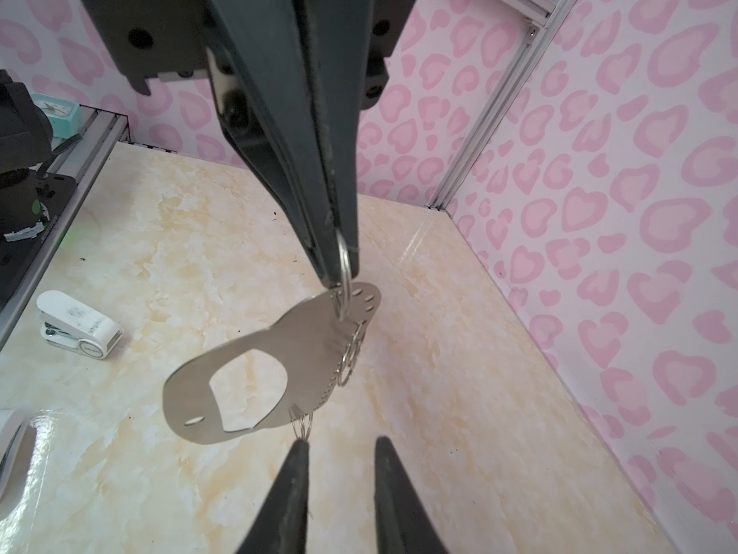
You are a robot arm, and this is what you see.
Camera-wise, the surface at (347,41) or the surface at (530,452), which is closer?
The surface at (347,41).
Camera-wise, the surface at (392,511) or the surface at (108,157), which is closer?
The surface at (392,511).
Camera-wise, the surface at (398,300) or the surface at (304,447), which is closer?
The surface at (304,447).
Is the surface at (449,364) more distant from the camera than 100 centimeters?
No.
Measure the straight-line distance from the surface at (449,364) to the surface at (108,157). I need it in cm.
60 centimeters.
